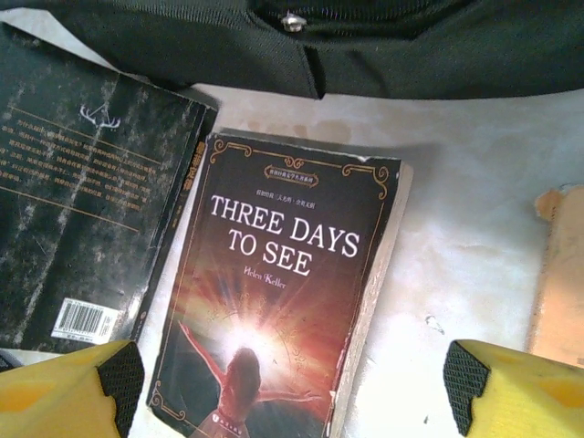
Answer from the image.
1. Would you say the black book at (82, 228) is left or right of the gripper?
left
2. Left or right of the claw is the orange book at (561, 274)?
right
3. how far in front of the tool tip is the black book at (82, 228), along the approach
In centimeters, please. A rough figure will do. Digits only.
16
4. how far ahead along the gripper direction is the orange book at (561, 274)
In centimeters, please. A rough figure will do. Digits only.
7
